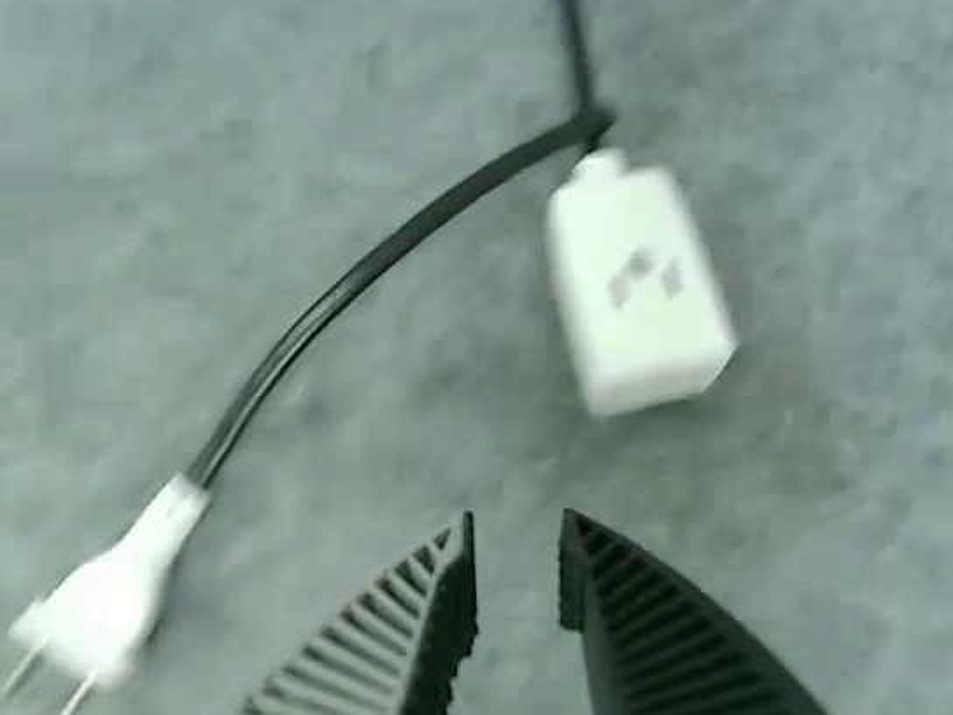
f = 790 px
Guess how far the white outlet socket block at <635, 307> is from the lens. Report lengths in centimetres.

About 16.6 centimetres

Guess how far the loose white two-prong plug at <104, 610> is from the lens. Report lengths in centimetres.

About 15.5 centimetres

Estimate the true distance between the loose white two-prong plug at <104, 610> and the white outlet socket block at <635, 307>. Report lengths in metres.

About 0.121 metres

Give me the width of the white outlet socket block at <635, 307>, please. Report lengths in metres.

About 0.034 metres

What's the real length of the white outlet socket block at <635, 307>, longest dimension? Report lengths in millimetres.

About 58 millimetres

